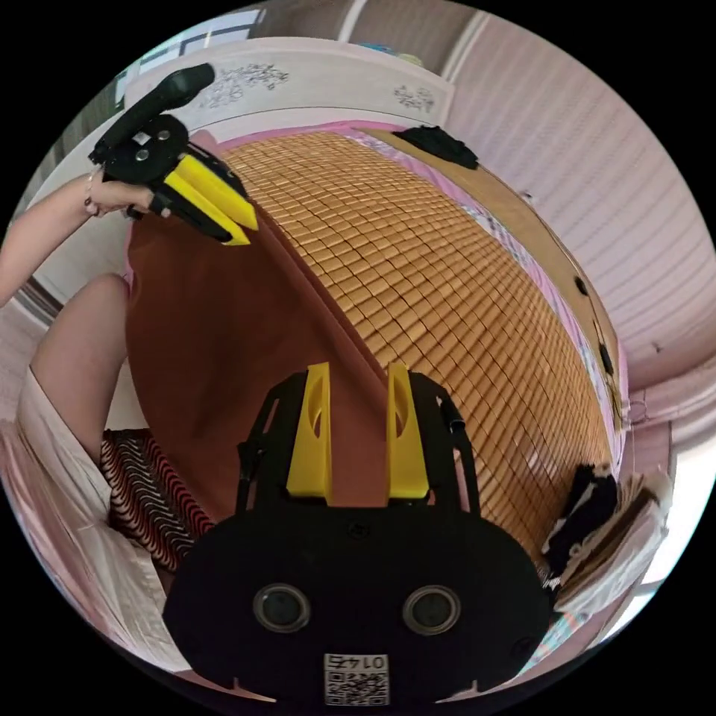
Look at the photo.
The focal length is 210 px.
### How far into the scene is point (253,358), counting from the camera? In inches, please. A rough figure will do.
That's 10 in.

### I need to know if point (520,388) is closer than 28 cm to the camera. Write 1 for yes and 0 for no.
0

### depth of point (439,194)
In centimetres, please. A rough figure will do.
Looks like 55 cm.

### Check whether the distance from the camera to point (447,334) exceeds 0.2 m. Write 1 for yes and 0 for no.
1

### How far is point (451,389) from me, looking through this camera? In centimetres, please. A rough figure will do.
About 33 cm from the camera.

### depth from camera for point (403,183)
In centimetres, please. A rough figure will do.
The camera is 51 cm from point (403,183).

